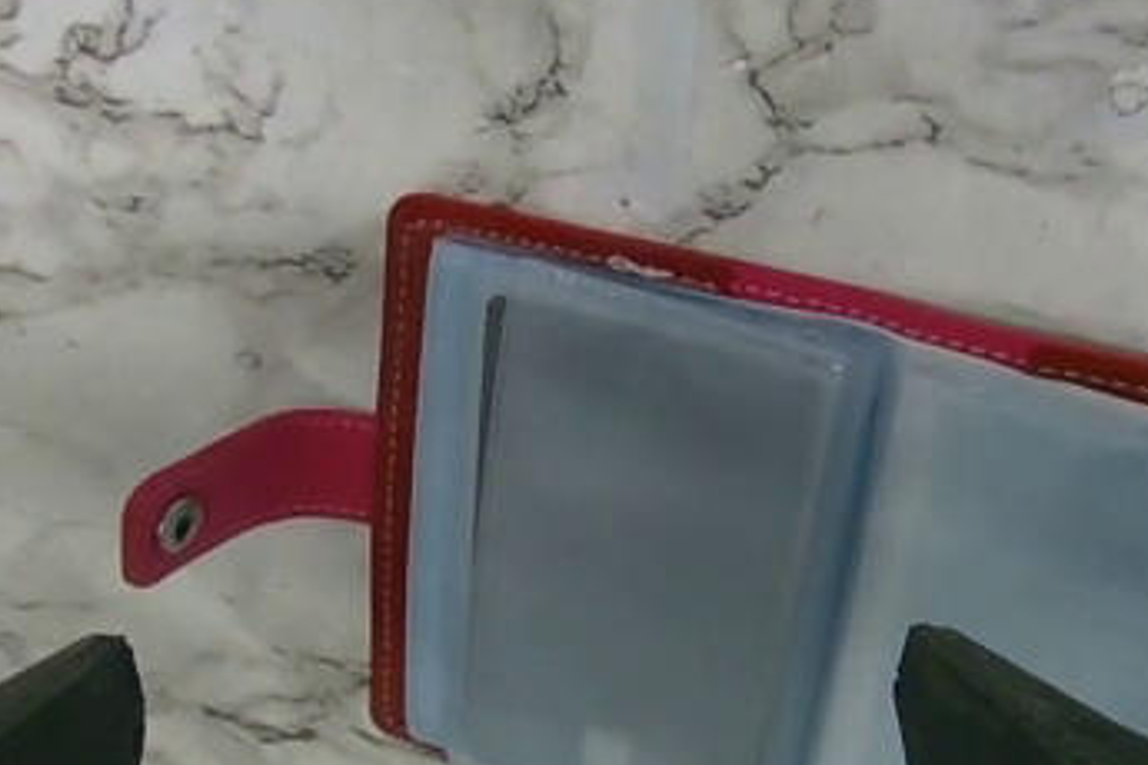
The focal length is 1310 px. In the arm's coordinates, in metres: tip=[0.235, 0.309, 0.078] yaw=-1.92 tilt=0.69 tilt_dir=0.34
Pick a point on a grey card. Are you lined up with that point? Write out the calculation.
Grey card: pixel (643, 560)
Where the gripper would land if it went straight down: (696, 511)
Offset right in the picture ≈ -0.008 m
Offset up in the picture ≈ -0.010 m
Picture right, in the arm's axes = (cos(yaw), sin(yaw)) = (cos(-1.92), sin(-1.92)) = (-0.342, -0.940)
Picture up, in the arm's axes = (-sin(yaw), cos(yaw)) = (0.940, -0.342)
Move = offset right * picture right + offset up * picture up = -0.008 * (-0.342, -0.940) + (-0.010) * (0.940, -0.342) = (-0.007, 0.011) m
Target = tip + move = (0.235, 0.309) + (-0.007, 0.011) = (0.228, 0.320) m
Distance to move = sqrt((-0.007)^2 + 0.011^2) = 0.013 m
Lined up (within 0.02 m)? 0.013 < 0.02, so yes
